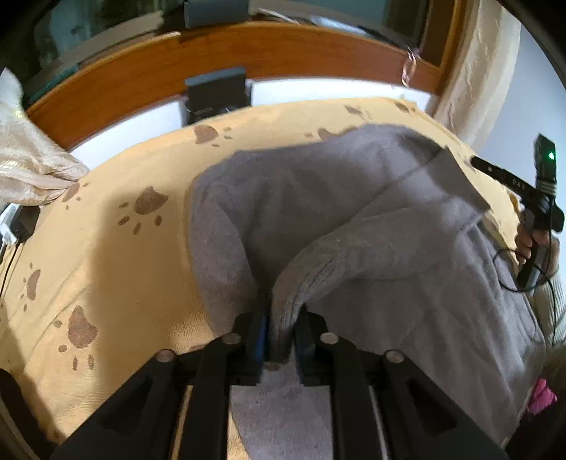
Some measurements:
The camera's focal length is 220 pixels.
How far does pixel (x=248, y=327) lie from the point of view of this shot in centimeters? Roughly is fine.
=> Around 8 cm.
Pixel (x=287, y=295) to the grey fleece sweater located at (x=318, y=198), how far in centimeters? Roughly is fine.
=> Best guess: 13 cm.
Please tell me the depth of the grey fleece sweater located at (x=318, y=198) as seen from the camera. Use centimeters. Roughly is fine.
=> Estimated at 21 cm.
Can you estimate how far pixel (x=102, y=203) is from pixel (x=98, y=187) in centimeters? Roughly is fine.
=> 4 cm or so.
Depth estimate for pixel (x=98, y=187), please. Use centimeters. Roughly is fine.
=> That's 22 cm.
